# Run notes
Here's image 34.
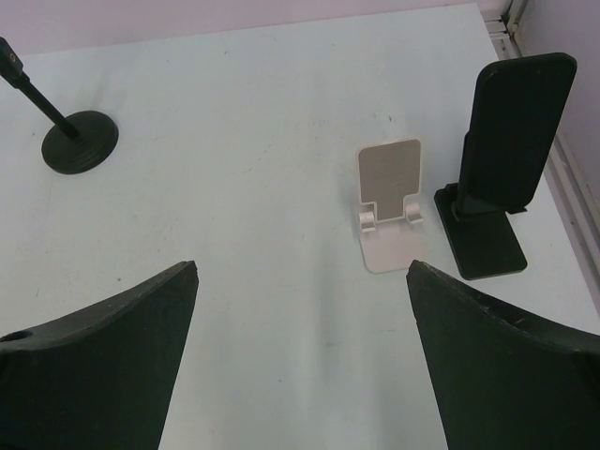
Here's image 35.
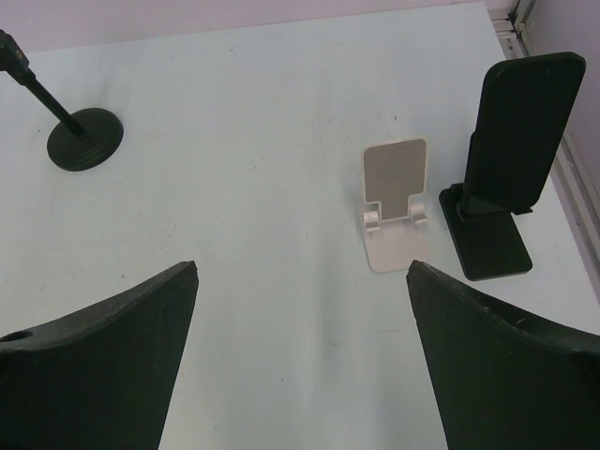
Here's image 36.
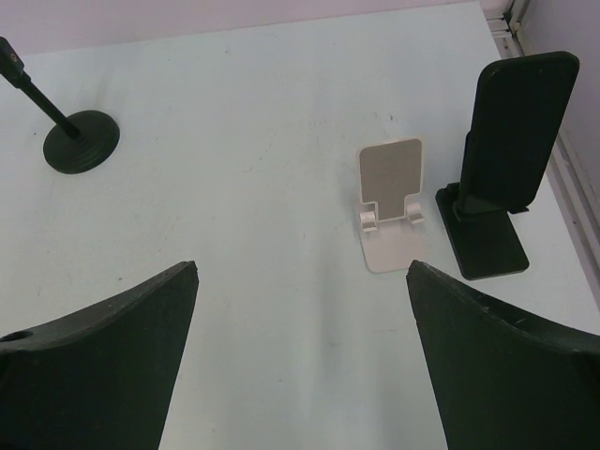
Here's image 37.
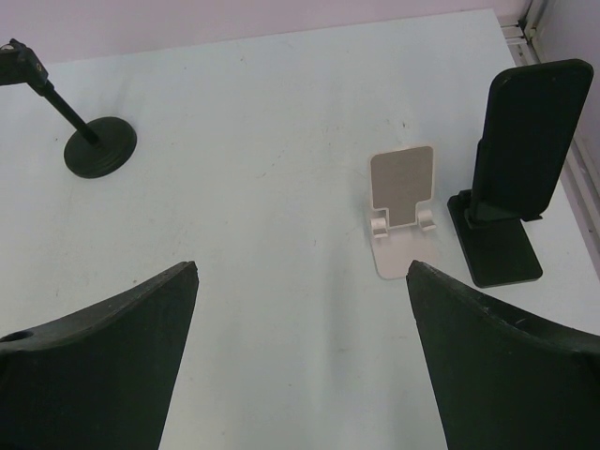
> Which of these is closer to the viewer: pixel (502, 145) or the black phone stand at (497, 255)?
Pixel (502, 145) is the nearer one.
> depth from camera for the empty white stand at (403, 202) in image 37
The empty white stand at (403, 202) in image 37 sits about 376 mm away.
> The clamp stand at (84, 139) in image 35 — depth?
About 532 mm.
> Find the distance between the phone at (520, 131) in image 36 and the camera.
Looks like 312 mm.
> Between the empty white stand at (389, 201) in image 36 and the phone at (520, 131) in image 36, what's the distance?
roughly 131 mm
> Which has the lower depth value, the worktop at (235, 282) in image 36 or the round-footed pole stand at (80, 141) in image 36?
The worktop is nearer.
